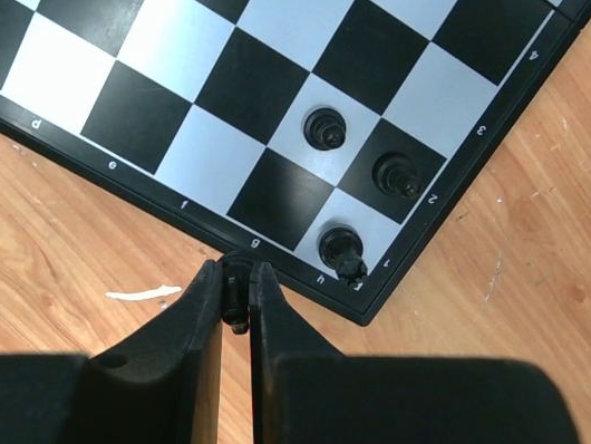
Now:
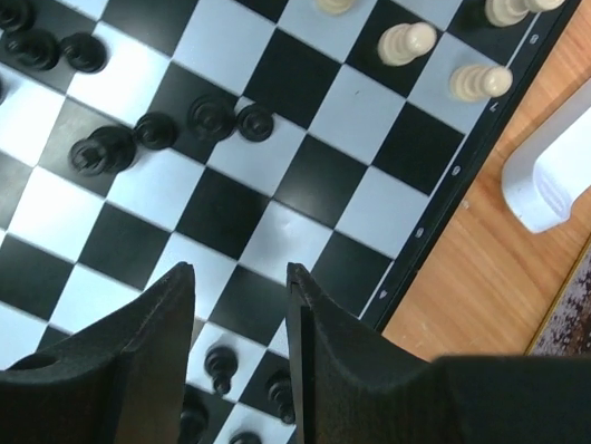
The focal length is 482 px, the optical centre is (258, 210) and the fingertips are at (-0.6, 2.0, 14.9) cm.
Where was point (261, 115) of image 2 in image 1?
out of view
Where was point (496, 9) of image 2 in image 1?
out of view
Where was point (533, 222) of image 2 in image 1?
out of view
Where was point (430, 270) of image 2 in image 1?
[583, 46]
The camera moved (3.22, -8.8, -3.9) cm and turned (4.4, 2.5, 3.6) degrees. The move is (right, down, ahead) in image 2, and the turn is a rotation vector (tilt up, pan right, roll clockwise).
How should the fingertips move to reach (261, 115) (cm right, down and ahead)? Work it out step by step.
Match in image 1: out of view, so can't triangulate
Estimated depth ~ 19.4 cm
Right of the camera = (x - centre x) * depth / focal length = (261 - 258) * 19.4 / 482 = 0.1 cm
Down from the camera = (y - centre y) * depth / focal length = (115 - 210) * 19.4 / 482 = -3.8 cm
From the fingertips = (right, down, depth) - fingertips = (0.1, -3.8, 19.4) - (-0.6, 2.0, 14.9) = (0.7, -5.8, 4.5) cm
Would the fingertips close on that exact spot? no
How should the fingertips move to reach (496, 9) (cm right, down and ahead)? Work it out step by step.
Match in image 1: out of view, so can't triangulate
Estimated depth ~ 19.2 cm
Right of the camera ~ 9.6 cm
Down from the camera ~ -8.1 cm
From the fingertips = (right, down, depth) - fingertips = (9.6, -8.1, 19.2) - (-0.6, 2.0, 14.9) = (10.2, -10.1, 4.3) cm
Would the fingertips close on that exact spot? no
